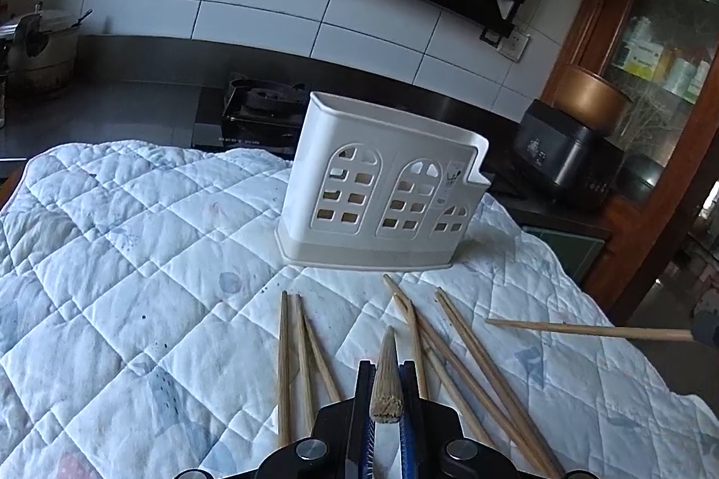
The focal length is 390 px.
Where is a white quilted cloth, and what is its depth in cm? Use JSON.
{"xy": [88, 308], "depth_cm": 21.7}
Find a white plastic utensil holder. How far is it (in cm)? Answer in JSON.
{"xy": [384, 195], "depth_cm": 33.1}
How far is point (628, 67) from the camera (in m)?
1.005
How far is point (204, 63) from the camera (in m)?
0.794
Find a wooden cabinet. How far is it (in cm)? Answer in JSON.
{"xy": [667, 55], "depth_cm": 87.2}
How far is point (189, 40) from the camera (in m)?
0.739
